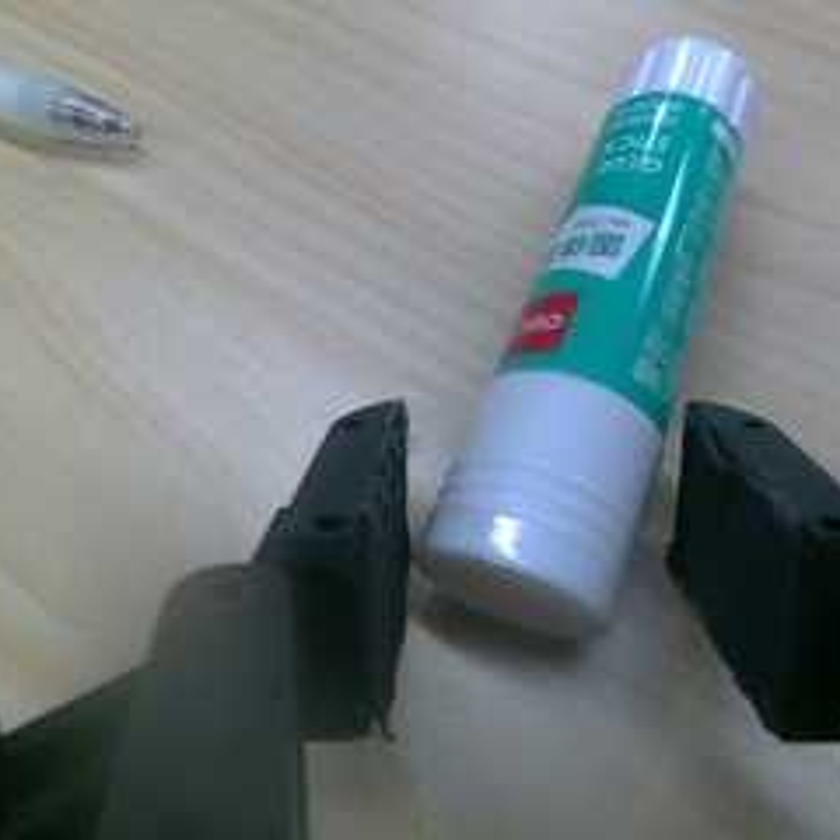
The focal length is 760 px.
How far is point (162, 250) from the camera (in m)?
0.137
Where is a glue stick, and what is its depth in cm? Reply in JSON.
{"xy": [603, 344], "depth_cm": 9.6}
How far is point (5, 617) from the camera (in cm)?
10.6
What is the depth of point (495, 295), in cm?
13.1
